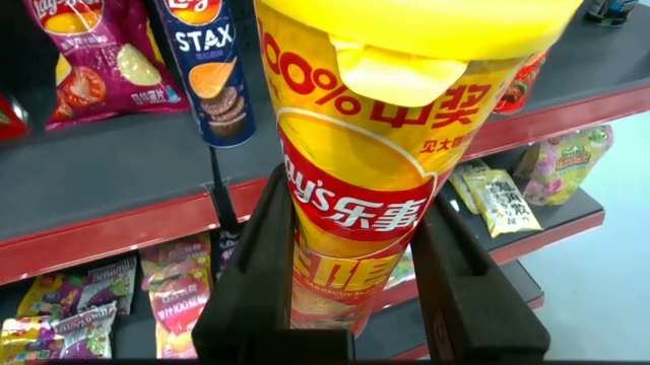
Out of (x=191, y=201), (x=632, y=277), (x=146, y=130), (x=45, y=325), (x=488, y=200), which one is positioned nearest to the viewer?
(x=191, y=201)

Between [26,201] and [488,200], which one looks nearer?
[26,201]

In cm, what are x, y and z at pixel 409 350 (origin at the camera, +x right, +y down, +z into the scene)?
(26.4, 48.7, 100.7)

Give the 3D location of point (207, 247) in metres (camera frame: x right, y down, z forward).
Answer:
(-0.260, 0.130, 0.747)

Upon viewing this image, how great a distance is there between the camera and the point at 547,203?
833mm

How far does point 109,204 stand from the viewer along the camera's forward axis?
1.053ft

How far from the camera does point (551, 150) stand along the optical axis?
752mm

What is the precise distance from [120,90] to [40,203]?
155 millimetres

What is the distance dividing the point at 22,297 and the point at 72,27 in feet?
2.11

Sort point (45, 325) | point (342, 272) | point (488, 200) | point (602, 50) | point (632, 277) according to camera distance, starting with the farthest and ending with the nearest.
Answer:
1. point (632, 277)
2. point (488, 200)
3. point (45, 325)
4. point (602, 50)
5. point (342, 272)

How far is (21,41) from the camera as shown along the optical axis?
0.46 metres

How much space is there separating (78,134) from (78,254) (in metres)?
0.17

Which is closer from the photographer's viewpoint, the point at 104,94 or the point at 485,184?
the point at 104,94

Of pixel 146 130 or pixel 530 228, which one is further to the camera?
pixel 530 228

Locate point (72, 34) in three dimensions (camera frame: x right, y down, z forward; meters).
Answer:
(-0.279, -0.174, 0.367)

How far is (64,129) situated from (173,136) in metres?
0.15

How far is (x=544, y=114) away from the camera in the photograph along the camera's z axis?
418 mm

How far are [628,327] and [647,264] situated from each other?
0.35 metres

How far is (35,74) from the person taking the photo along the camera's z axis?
1.603 ft

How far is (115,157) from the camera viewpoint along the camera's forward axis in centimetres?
37.5

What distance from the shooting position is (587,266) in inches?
51.38

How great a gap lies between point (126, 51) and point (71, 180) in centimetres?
16.3

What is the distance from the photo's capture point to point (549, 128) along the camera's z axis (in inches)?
17.06
